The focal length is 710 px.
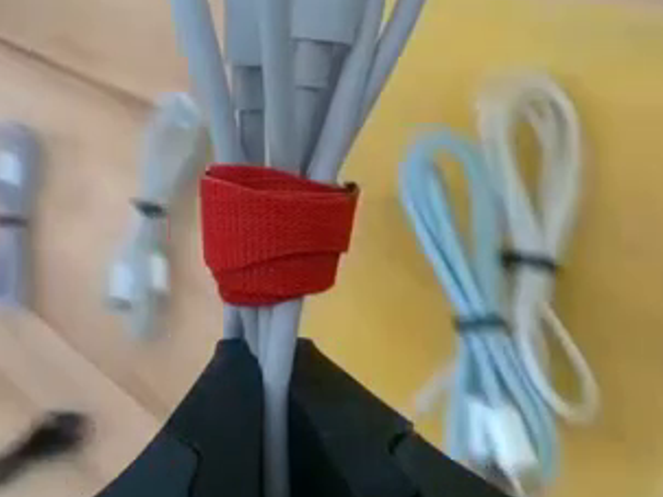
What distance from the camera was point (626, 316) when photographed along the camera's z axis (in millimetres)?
226

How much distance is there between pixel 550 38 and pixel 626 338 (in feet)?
0.316

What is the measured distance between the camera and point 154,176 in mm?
315

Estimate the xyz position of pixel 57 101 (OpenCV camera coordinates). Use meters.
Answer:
(-0.154, -0.083, 0.379)

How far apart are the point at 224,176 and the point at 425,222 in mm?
143

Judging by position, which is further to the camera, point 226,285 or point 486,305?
point 486,305

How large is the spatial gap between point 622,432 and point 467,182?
0.283 feet

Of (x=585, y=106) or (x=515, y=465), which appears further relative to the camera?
(x=585, y=106)

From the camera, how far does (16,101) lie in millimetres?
401

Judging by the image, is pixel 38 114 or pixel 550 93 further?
pixel 38 114

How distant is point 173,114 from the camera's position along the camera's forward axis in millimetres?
316

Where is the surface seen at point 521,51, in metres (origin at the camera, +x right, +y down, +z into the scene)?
(0.061, -0.065, 0.246)

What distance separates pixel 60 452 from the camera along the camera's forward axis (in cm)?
35.9

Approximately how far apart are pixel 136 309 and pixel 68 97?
139 mm

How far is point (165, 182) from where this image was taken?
315 millimetres

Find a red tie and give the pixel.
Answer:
(276, 235)

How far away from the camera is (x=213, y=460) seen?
66mm

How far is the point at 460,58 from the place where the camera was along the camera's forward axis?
257 mm
